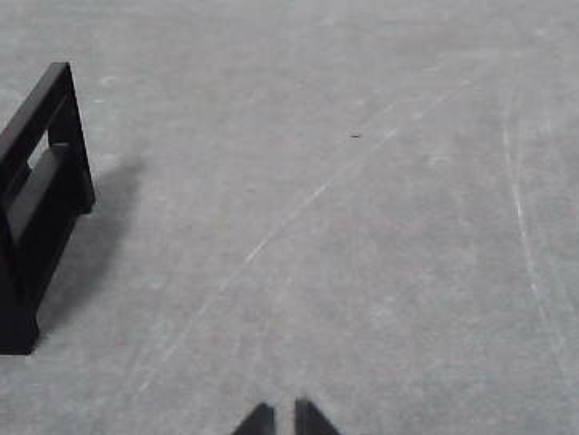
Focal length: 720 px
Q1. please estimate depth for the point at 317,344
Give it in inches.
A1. 11.6 in

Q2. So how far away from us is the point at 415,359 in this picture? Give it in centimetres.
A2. 28.8 cm

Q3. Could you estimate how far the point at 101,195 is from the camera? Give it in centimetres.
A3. 39.1 cm

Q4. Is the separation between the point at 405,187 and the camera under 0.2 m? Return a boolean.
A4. False

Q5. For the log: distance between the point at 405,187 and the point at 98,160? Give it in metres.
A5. 0.178 m

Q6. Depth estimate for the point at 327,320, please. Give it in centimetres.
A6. 30.6 cm

